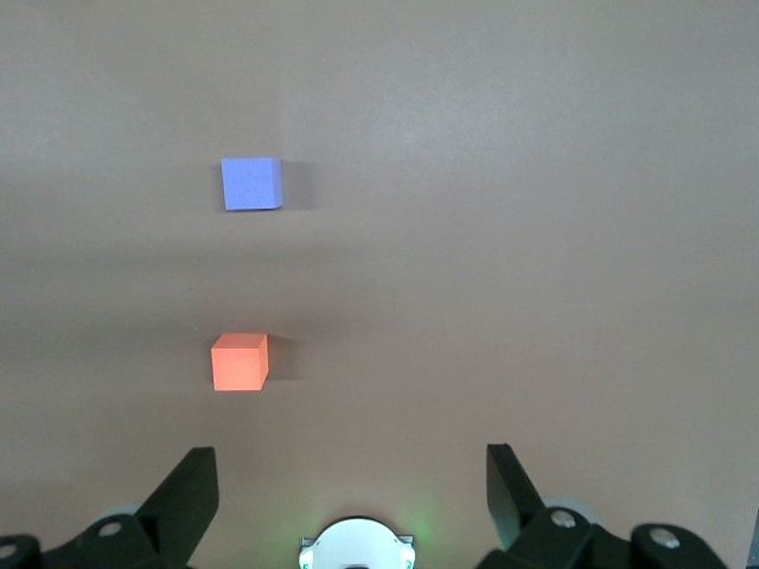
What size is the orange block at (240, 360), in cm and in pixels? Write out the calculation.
Actual size ≈ 7.8 cm
Edges: (240, 333), (240, 390)
Size in the image = 390 - 333 = 57 px
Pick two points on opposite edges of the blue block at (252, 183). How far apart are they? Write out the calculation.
Actual size ≈ 6.0 cm
Edges: (252, 158), (252, 209)
Size in the image = 209 - 158 = 51 px
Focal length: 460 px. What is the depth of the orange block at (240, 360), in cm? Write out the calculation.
Distance from the camera = focal length × actual size / size in the image = 460 × 7.8 / 57 = 62.9 cm
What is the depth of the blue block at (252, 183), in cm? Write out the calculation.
Distance from the camera = focal length × actual size / size in the image = 460 × 6.0 / 51 = 54.1 cm
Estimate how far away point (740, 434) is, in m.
0.721
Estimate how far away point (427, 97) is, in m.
0.584
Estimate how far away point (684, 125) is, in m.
0.603
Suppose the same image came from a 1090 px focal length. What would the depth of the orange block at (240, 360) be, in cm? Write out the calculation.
Distance from the camera = focal length × actual size / size in the image = 1090 × 7.8 / 57 = 149.2 cm
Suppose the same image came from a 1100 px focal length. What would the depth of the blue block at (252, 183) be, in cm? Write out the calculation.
Distance from the camera = focal length × actual size / size in the image = 1100 × 6.0 / 51 = 129.4 cm
